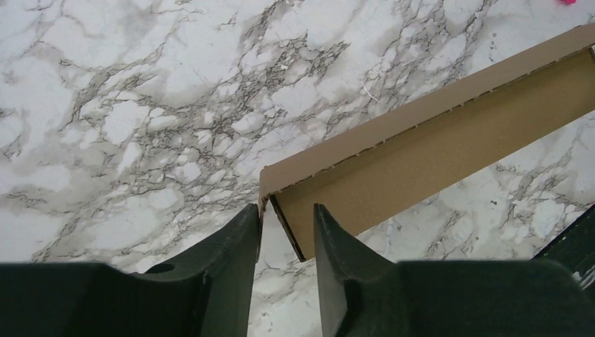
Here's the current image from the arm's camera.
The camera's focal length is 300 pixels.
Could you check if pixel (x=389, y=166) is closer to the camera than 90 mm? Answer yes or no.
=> No
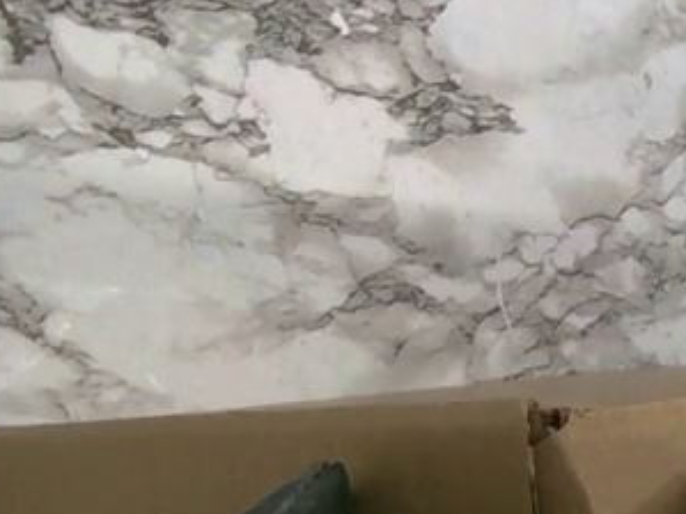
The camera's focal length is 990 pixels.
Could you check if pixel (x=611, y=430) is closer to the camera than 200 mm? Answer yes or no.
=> Yes
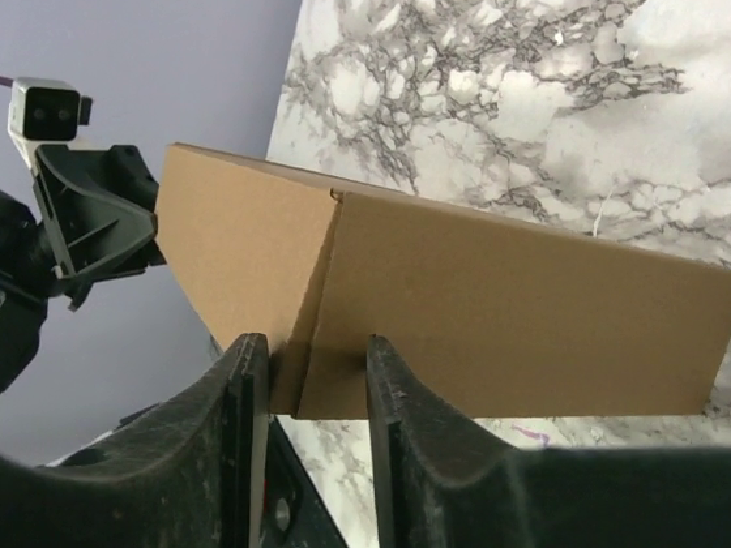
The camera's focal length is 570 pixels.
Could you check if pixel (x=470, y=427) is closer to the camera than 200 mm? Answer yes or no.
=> Yes
